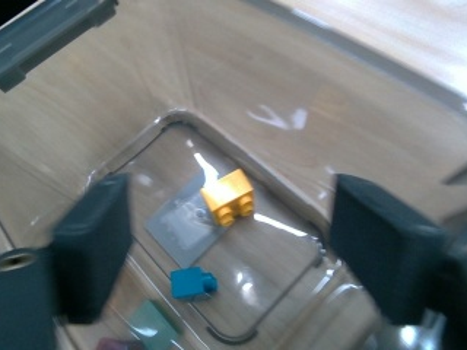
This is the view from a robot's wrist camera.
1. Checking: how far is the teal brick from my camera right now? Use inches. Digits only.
7
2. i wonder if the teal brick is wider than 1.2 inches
No.
